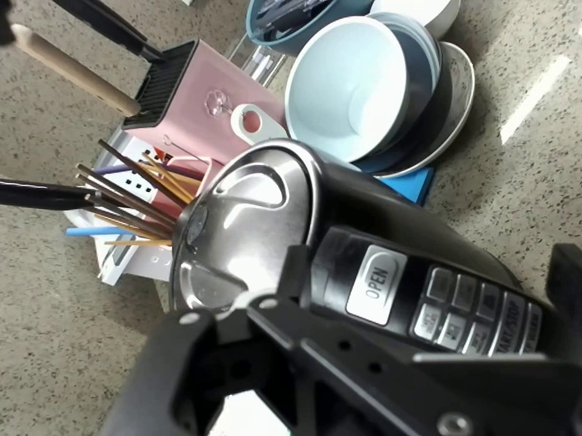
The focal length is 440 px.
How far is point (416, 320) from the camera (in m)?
0.172
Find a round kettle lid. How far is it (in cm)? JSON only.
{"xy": [249, 212], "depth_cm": 22.0}
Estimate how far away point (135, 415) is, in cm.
7.9
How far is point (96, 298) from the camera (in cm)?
62.2
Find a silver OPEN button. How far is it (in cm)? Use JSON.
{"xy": [376, 284], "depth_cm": 17.7}
